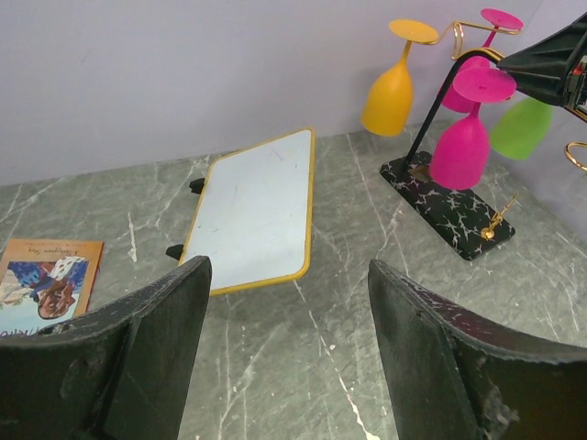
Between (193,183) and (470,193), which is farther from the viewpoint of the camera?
(470,193)

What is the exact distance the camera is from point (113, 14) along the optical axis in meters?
0.490

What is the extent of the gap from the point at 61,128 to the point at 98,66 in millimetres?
128

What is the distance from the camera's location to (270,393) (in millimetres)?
455

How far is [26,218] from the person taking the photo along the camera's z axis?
0.576 meters

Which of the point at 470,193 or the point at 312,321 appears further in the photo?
the point at 470,193

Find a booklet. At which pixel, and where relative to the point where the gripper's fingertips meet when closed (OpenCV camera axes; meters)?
(46, 275), offset (-0.355, 0.057, 0.361)

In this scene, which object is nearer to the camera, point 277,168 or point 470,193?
point 277,168

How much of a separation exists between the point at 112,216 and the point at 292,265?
13.87 inches

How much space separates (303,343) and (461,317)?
44.0 centimetres

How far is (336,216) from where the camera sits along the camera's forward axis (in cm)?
66.9

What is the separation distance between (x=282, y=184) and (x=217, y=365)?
0.880ft

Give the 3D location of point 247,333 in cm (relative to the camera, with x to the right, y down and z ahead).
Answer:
(-6.4, 15.5, 50.3)

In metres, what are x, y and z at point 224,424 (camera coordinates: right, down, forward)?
(-0.082, 0.243, 0.426)

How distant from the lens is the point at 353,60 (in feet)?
2.295

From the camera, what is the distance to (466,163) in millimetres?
535

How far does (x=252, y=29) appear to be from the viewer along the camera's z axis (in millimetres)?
580

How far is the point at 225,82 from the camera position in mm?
632
